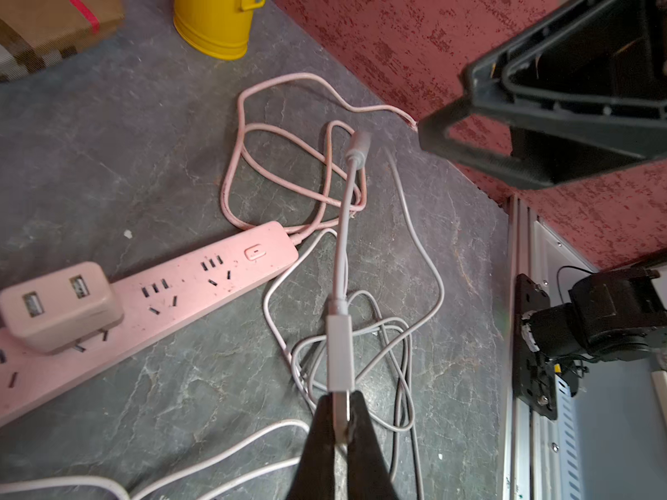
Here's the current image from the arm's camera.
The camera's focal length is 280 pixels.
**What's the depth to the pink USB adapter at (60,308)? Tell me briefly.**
14.4 cm or so.

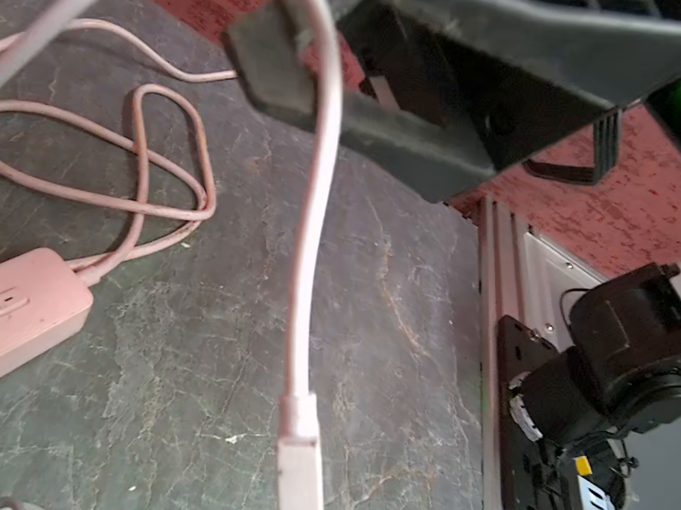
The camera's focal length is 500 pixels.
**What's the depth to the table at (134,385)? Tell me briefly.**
27.8 cm or so.

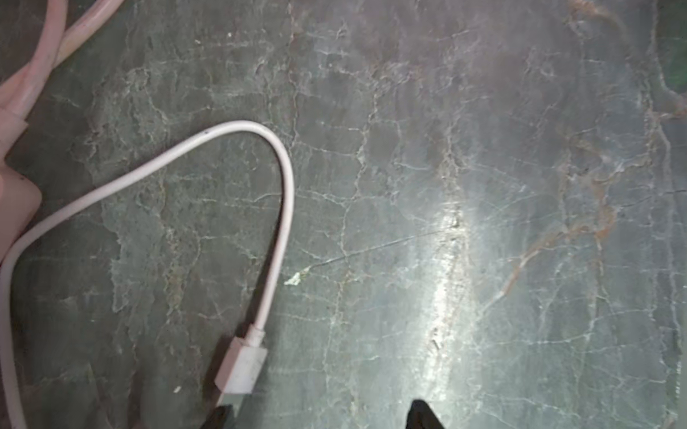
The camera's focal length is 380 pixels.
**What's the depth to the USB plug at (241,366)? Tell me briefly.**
15.6 cm or so.

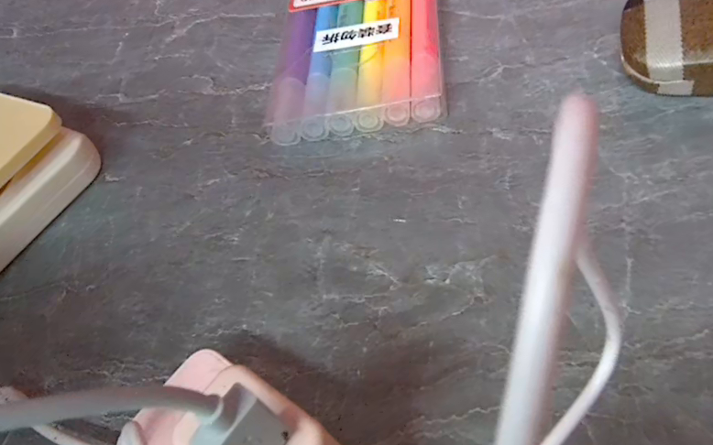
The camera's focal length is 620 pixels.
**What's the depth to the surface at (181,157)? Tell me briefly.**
36.6 cm or so.

